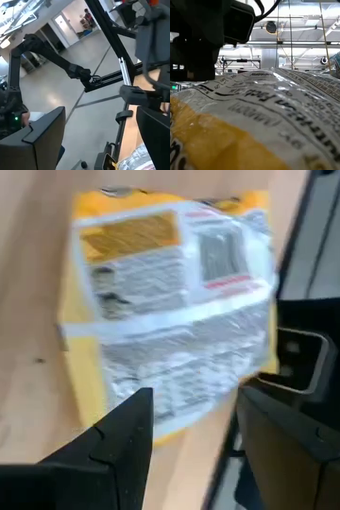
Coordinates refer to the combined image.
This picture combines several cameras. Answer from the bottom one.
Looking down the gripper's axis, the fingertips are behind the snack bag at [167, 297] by 29 millimeters.
